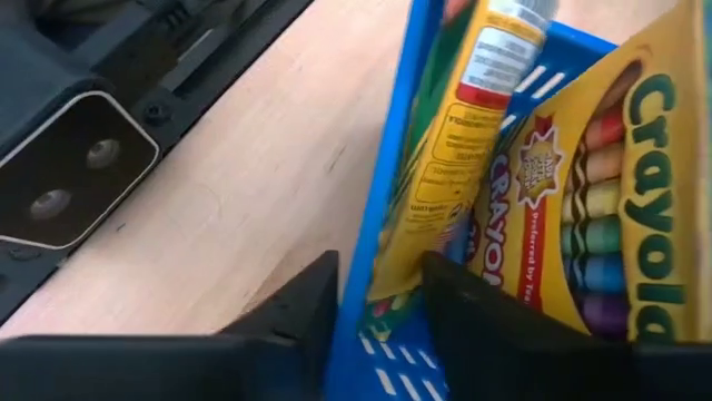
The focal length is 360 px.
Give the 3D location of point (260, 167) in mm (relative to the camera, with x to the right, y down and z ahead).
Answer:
(-33, -13, 131)

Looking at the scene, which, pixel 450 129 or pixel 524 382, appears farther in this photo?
pixel 450 129

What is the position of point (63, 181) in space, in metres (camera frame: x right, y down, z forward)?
(-0.078, -0.006, 0.096)

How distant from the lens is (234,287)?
124 millimetres

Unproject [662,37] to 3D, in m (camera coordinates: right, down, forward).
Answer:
(0.062, -0.033, 0.072)

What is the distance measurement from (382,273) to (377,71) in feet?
0.278

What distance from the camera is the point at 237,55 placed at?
135mm

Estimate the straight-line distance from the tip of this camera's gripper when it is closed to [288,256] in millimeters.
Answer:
38

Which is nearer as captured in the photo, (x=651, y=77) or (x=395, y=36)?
(x=651, y=77)

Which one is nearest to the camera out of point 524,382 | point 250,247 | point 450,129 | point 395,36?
point 524,382

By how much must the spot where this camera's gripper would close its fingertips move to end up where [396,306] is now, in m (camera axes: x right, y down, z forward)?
(0.003, 0.014, 0.004)

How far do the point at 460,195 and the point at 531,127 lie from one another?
0.037 meters

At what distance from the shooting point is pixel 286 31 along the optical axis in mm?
140

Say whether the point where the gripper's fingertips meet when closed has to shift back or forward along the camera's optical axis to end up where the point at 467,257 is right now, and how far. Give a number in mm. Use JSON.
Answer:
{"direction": "forward", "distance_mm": 21}

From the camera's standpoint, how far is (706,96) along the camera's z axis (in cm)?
6.2

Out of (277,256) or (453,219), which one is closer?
(453,219)

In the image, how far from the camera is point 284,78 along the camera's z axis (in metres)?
0.137

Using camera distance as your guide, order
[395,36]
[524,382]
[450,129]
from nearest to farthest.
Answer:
[524,382], [450,129], [395,36]

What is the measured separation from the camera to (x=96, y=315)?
115mm

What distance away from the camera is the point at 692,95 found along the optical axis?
63 millimetres

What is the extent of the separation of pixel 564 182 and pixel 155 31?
12.5 centimetres

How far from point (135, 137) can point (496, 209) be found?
11.6 centimetres

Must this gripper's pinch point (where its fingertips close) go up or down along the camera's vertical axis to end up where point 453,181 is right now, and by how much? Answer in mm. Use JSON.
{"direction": "up", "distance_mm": 24}

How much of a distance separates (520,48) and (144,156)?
11.4 centimetres

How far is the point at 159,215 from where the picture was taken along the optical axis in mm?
123

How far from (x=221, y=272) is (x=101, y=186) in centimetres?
4.5

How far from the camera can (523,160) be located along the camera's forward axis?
0.361 ft
